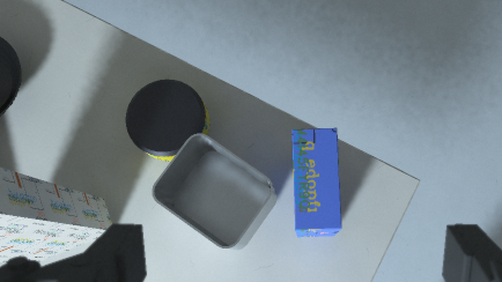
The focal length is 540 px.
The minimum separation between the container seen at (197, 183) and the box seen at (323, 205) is 0.02 m.
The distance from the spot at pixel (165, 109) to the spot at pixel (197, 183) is 0.09 m.
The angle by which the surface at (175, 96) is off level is 0°.
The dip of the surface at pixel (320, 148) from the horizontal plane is 0°.
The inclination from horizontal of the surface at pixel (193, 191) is 0°.
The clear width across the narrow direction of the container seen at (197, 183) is 0.08 m.
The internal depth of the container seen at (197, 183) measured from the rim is 0.07 m.
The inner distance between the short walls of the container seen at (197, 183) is 0.09 m.
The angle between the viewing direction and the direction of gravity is 14°.
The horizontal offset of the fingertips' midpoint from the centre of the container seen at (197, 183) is 0.11 m.
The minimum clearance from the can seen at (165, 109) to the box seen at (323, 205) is 0.10 m.
